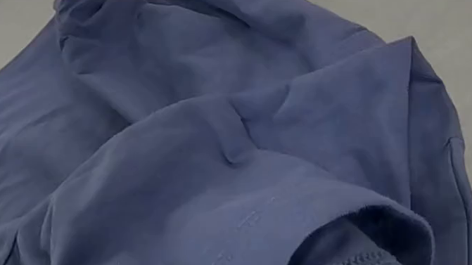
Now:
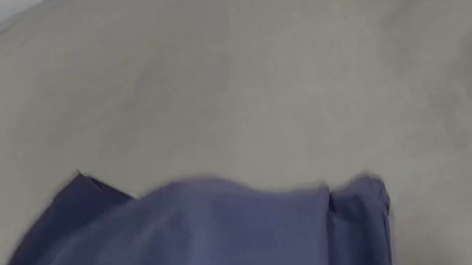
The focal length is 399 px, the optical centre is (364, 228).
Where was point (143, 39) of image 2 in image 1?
out of view
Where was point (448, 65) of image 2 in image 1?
out of view
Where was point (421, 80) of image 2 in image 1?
out of view
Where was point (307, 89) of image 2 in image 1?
out of view
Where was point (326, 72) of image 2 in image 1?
out of view
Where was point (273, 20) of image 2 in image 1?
out of view
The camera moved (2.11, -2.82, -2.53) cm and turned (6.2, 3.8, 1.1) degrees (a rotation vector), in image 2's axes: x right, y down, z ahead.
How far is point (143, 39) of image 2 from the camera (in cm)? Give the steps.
In image 1: out of view, so can't triangulate
Depth by eye: about 36.4 cm
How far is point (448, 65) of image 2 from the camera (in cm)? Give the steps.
In image 1: out of view, so can't triangulate
Depth by eye: about 27.9 cm
